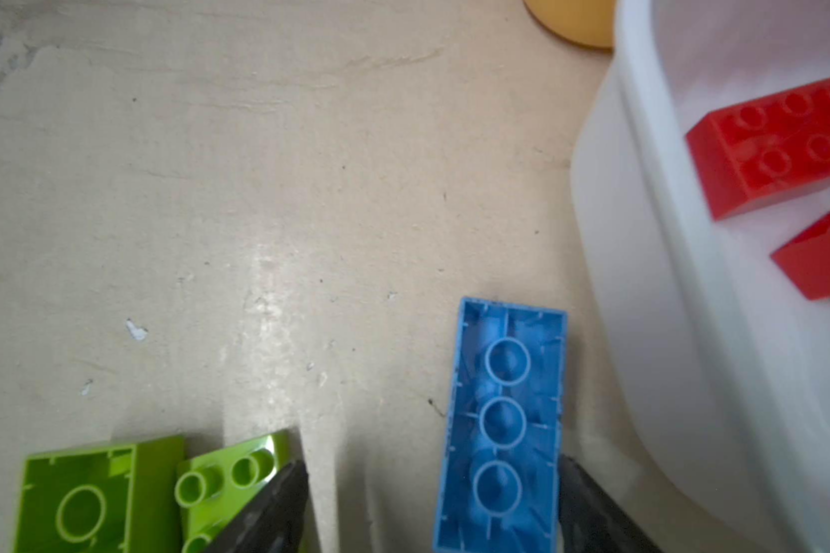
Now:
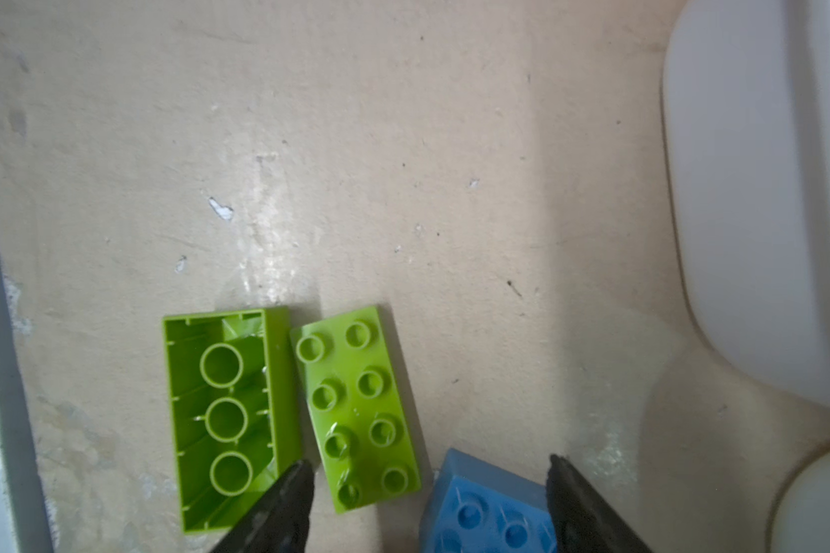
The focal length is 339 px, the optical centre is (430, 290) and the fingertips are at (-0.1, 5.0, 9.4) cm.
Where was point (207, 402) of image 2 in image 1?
out of view
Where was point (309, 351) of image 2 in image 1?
[193, 491]
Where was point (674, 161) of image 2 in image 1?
[590, 269]
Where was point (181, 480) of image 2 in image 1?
out of view
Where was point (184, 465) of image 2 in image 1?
out of view
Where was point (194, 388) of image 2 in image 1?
[45, 543]
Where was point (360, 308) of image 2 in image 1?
[260, 436]
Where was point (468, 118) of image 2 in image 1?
[386, 235]
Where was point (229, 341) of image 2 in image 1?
[98, 481]
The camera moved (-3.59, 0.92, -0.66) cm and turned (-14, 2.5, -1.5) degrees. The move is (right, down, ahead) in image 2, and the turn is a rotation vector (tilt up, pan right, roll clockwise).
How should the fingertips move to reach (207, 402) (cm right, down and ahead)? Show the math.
Same point in image 1: out of view, so can't triangulate
Depth by eye ≈ 11.1 cm
Right of the camera ≈ -7.3 cm
Down from the camera ≈ 3.5 cm
From the fingertips = (right, down, depth) - fingertips = (-7.3, 3.5, 11.1) - (-0.1, 5.0, 9.4) = (-7.2, -1.5, 1.7) cm
Between the fingers? no
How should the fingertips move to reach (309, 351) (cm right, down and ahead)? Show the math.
Same point in image 1: (193, 491)
Lens distortion: small
With the camera's turn undone = (193, 491) rotated by (14, -2.5, 1.5) degrees = (192, 390)
Shift in x = 192 - 309 = -117 px
Pixels from centre = 192 - 430 = -238 px
Depth = (focal length × move right - pixels from centre × move ahead) / shift = (339 × (-3.59) - (-238) × (-0.66)) / (-117) = (-1217.01 - 157.08) / (-117) = -1374.09 / (-117) = 11.7 cm
Right of the camera = (x - centre x) × depth / focal length = (309 - 430) × 11.7 / 339 = -4.2 cm
Down from the camera = (y - centre y) × depth / focal length = (351 - 290) × 11.7 / 339 = 2.1 cm
From the fingertips = (right, down, depth) - fingertips = (-4.2, 2.1, 11.7) - (-0.1, 5.0, 9.4) = (-4.1, -2.9, 2.3) cm
Between the fingers? no
